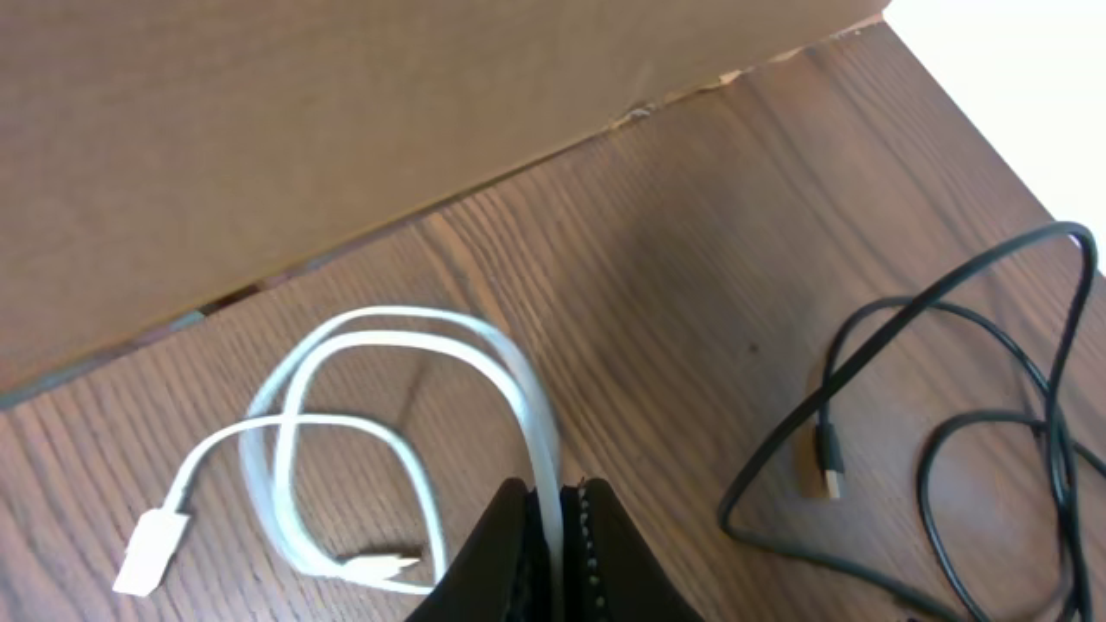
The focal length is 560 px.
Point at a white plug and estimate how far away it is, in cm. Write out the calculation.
Position in the image: (159, 529)
Opposite edges: (128, 543), (169, 561)
Span in the image = sqrt((169 - 128)**2 + (561 - 543)**2) = 45 px
Physical span ~ 1.6 cm
Depth = focal length * physical span / span in the image = 560 * 1.6 / 45 = 19.9 cm
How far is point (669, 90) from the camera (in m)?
0.307
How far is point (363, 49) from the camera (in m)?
0.162
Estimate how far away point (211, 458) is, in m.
0.218
